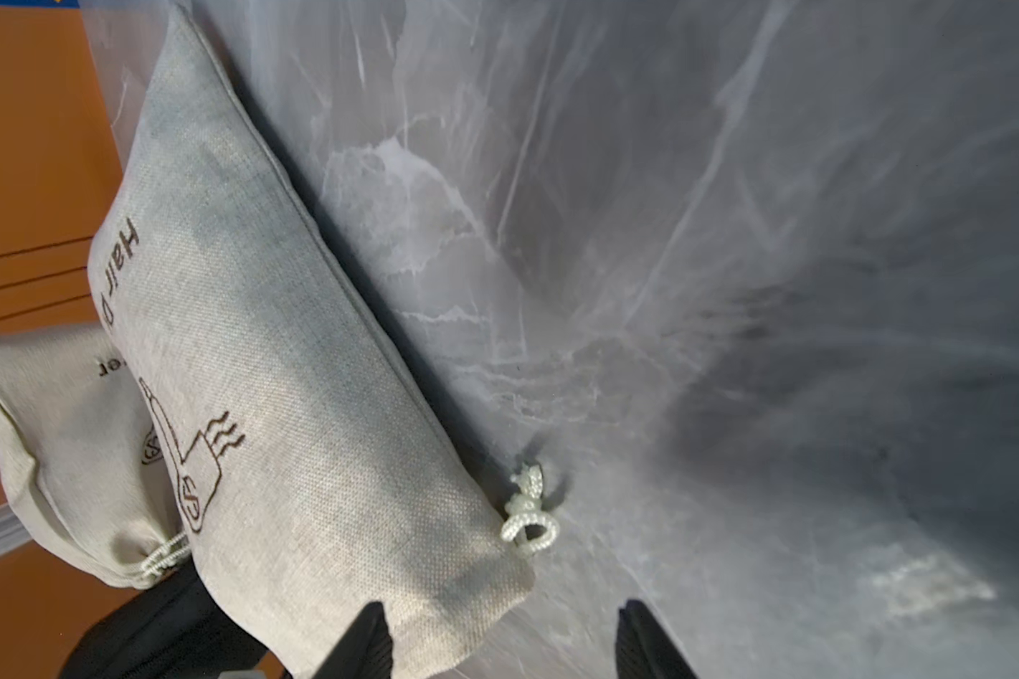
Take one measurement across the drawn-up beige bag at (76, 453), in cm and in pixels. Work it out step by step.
True span ~ 19.7 cm
Endpoints: (35, 331), (122, 586)
Span in pixels = sqrt((122 - 35)**2 + (586 - 331)**2) = 269 px
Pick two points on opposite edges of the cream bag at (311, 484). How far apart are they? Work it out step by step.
True span ~ 20.1 cm
Endpoints: (123, 181), (429, 675)
Span in pixels = sqrt((429 - 123)**2 + (675 - 181)**2) = 581 px
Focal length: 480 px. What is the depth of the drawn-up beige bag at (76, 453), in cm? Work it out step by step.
Depth = focal length * true span / span in pixels = 480 * 19.7 / 269 = 35.2 cm
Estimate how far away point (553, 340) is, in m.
0.122
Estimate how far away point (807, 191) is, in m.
0.073
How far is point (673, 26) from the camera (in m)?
0.077
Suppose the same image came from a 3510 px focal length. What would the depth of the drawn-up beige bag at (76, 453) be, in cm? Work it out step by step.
Depth = focal length * true span / span in pixels = 3510 * 19.7 / 269 = 257.1 cm
